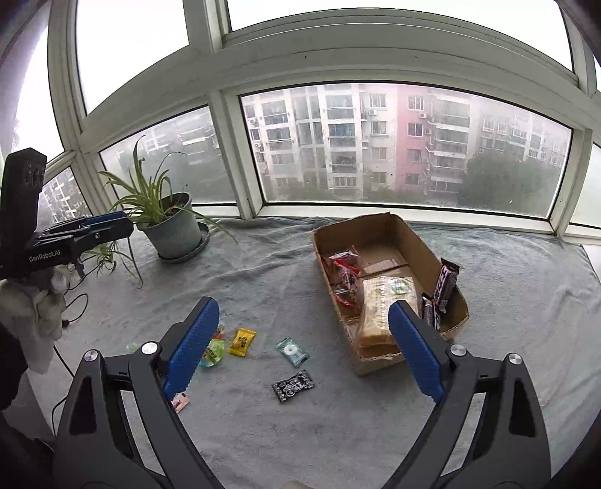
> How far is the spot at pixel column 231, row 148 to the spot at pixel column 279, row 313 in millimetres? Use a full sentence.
In the real scene, the spot at pixel column 231, row 148 and the spot at pixel column 279, row 313 are separated by 350 mm, point to point.
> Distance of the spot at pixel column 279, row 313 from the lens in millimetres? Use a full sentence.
The spot at pixel column 279, row 313 appears at a camera distance of 356 mm.
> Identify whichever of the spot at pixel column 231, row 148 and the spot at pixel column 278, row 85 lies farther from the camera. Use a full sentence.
Between the spot at pixel column 231, row 148 and the spot at pixel column 278, row 85, the greater distance from the camera belongs to the spot at pixel column 231, row 148.
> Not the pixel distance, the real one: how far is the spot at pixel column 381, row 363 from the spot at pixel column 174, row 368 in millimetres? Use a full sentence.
Going straight from the spot at pixel column 381, row 363 to the spot at pixel column 174, row 368 covers 232 mm.
